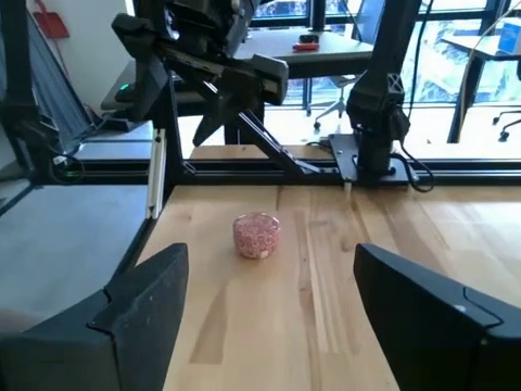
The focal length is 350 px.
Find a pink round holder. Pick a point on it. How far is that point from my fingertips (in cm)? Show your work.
Where the fingertips would meet: at (278, 255), depth ≈ 10.9 cm
Pink round holder: at (255, 226), depth ≈ 46.0 cm
Forward = object depth − fingertip depth = 46.0 − 10.9 = 35.1 cm
Right of the fingertips ≈ 0.4 cm
Down from the fingertips ≈ 2.2 cm
Total distance = √(forward² + right² + down²) = √(35.1² + 0.4² + 2.2²) = 35.2 cm
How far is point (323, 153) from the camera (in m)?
0.732
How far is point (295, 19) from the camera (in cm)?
319.2
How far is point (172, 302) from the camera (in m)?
0.088
